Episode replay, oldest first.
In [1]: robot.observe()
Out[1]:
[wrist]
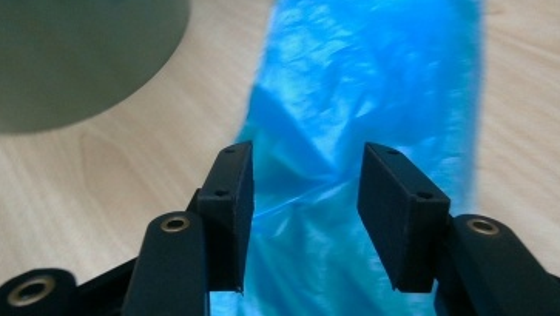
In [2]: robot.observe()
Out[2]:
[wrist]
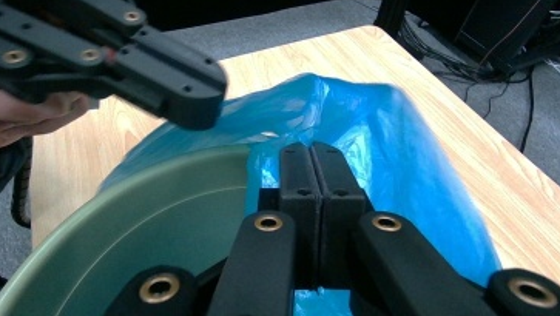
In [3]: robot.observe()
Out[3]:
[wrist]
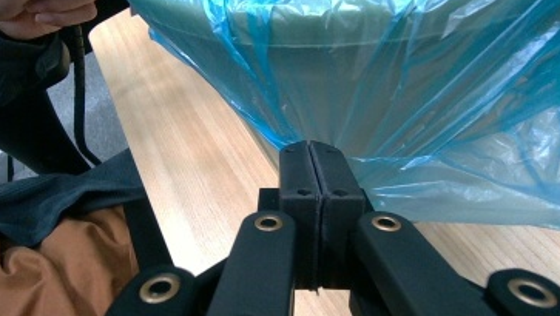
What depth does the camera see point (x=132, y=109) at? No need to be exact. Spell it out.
Three hundred eighty-six millimetres

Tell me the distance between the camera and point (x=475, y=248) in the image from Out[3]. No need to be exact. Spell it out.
Two hundred twenty-three millimetres

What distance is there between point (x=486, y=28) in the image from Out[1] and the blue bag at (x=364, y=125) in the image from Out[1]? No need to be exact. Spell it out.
Ninety-nine millimetres

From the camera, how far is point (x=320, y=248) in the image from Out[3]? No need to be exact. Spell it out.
Eighty-four millimetres

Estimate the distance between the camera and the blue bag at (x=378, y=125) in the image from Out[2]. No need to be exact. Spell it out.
One hundred forty-five millimetres

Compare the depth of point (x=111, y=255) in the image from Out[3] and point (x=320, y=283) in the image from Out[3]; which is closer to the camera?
Point (x=320, y=283) in the image from Out[3]

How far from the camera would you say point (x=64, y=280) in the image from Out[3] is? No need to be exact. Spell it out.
Two hundred ninety-two millimetres

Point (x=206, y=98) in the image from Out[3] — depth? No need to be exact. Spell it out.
Three hundred sixty-seven millimetres

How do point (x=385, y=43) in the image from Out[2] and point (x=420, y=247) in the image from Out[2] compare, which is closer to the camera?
Point (x=420, y=247) in the image from Out[2]

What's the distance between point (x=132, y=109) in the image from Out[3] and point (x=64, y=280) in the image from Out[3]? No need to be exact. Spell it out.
One hundred ninety millimetres

